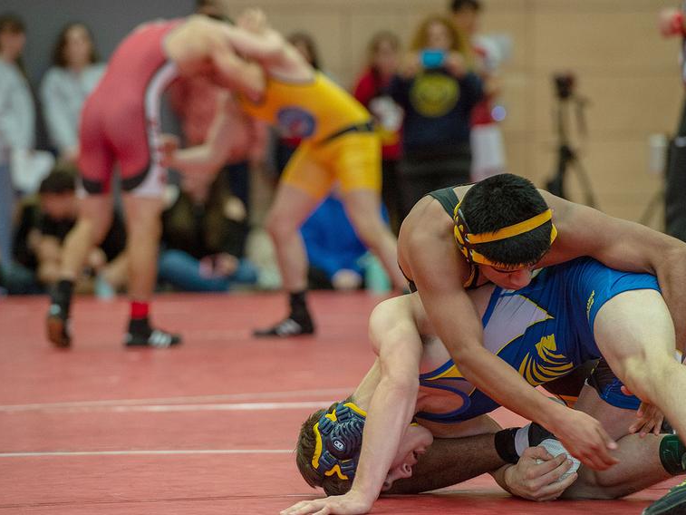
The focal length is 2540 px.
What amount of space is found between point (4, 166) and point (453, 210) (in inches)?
588

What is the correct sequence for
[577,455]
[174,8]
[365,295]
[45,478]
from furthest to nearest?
1. [174,8]
2. [365,295]
3. [45,478]
4. [577,455]

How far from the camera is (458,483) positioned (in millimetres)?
5771

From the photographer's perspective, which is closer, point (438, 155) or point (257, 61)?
point (257, 61)

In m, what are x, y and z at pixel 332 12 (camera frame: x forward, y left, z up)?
(22.61, 0.10, 2.18)

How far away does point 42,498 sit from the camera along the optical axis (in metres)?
5.48

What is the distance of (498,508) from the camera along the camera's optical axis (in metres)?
5.21

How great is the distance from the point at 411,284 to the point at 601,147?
17.8 meters

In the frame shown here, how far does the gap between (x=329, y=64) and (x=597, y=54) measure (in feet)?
9.02

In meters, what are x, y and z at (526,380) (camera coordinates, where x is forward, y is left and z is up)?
(5.35, -0.39, -0.26)

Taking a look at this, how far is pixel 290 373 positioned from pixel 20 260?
31.8 feet

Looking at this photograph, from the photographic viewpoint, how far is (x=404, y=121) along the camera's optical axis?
1568 cm

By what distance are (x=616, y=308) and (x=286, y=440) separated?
1.99 metres

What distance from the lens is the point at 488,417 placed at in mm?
5876

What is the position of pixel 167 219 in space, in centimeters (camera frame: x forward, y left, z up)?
(1875, 130, 28)

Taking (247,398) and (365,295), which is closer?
(247,398)

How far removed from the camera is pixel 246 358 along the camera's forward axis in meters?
10.9

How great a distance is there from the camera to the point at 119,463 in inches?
249

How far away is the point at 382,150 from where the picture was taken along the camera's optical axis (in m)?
19.7

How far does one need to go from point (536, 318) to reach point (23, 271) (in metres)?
13.8

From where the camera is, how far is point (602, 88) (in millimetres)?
23791

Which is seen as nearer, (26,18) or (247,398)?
(247,398)

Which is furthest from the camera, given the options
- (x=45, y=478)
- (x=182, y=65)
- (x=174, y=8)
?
(x=174, y=8)
